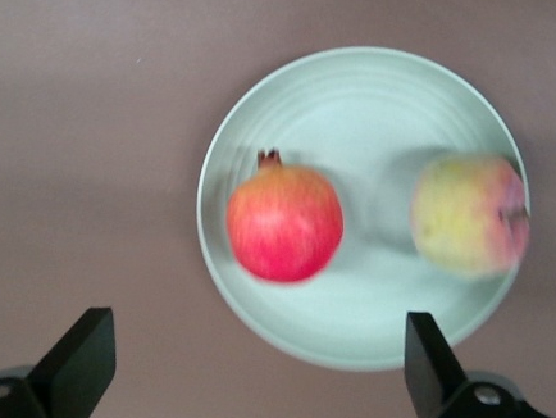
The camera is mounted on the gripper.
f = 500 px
How far should the jaws open to grab the fruit at column 283, row 219, in m? Answer: 0.073
Which one is farther, camera-wise: the mint green plate or the fruit at column 283, row 219? Answer: mint green plate
Estimate the distance that separates the fruit at column 283, row 219 and the mint green plate at column 363, row 114. In m, please. Answer: 0.100
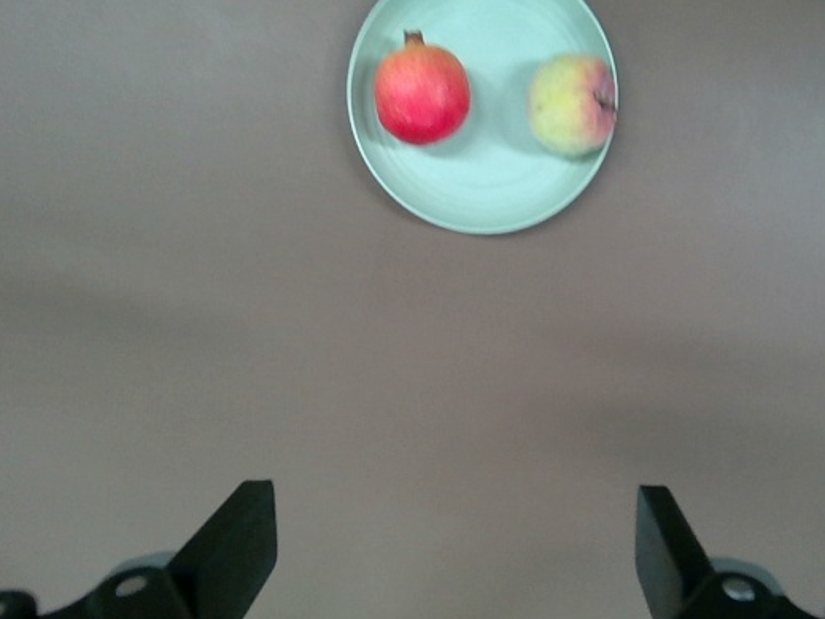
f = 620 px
Estimate the distance that separates the mint green plate at column 499, row 10 and the fruit at column 422, row 81. In m, please. Answer: 0.111
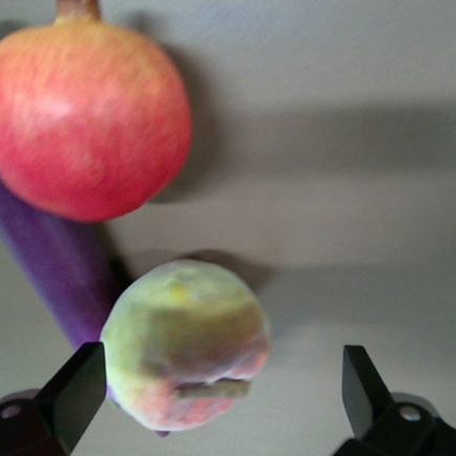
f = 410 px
Estimate the distance that separates the fruit at column 185, row 338 and the eggplant at column 57, row 252. In m, please. Answer: 0.080
